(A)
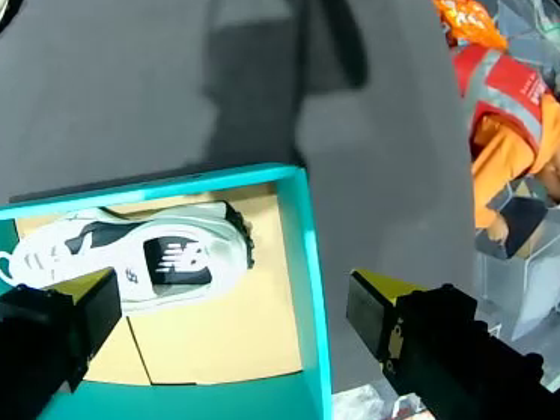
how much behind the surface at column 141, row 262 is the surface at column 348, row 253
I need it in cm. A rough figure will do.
13 centimetres
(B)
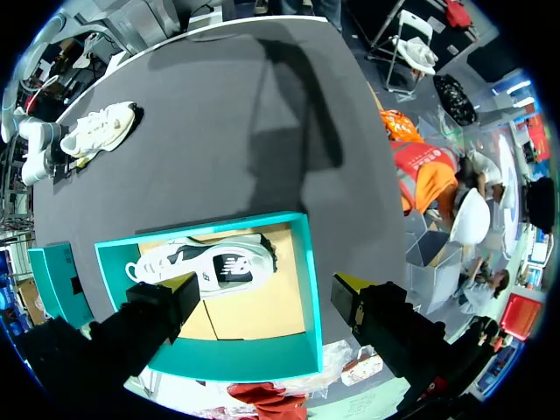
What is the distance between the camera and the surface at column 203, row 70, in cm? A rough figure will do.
36 centimetres
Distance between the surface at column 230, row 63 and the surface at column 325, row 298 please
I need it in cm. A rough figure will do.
61 centimetres
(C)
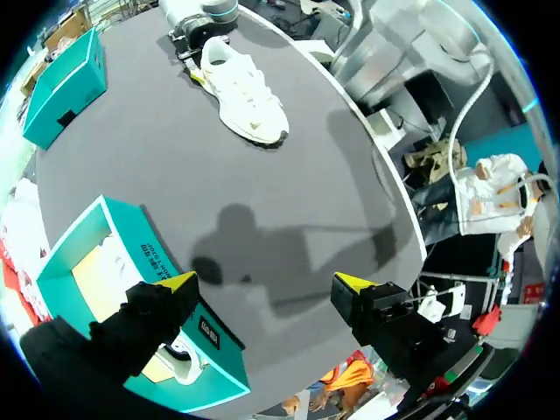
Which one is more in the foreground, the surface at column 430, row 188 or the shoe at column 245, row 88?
The shoe at column 245, row 88
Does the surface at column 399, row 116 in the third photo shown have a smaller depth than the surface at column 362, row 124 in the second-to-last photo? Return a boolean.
False
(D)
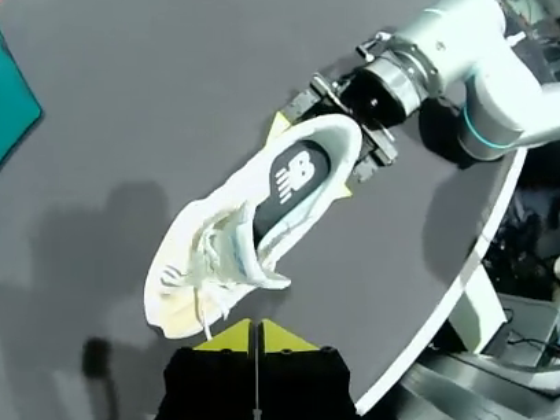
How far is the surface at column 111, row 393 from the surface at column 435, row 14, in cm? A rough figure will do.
64 centimetres
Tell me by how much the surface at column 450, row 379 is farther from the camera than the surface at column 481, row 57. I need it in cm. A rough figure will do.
25 centimetres
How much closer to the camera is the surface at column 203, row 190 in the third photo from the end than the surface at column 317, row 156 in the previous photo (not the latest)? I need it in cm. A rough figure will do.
6 centimetres
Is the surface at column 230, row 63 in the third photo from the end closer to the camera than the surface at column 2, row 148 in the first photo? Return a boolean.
False
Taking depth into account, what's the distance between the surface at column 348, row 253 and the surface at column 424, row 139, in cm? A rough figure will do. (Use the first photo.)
18 centimetres
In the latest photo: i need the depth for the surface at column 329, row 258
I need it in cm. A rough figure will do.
37 centimetres
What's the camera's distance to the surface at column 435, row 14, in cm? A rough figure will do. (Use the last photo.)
26 centimetres
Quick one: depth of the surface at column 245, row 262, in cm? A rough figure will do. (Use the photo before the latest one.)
35 centimetres
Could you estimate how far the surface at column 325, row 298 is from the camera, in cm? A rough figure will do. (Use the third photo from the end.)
37 centimetres
